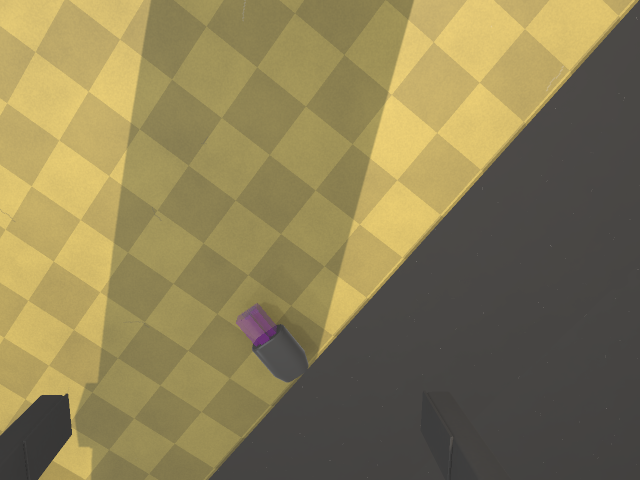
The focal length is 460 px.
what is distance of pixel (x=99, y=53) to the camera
17.6 centimetres
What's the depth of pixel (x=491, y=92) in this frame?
18.8 centimetres
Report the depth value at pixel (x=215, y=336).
21.4 centimetres
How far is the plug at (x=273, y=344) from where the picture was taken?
20.2 centimetres
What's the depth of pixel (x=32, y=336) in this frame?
21.0 centimetres
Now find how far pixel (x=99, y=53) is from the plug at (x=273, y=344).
14.0 centimetres
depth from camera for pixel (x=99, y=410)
22.3 centimetres
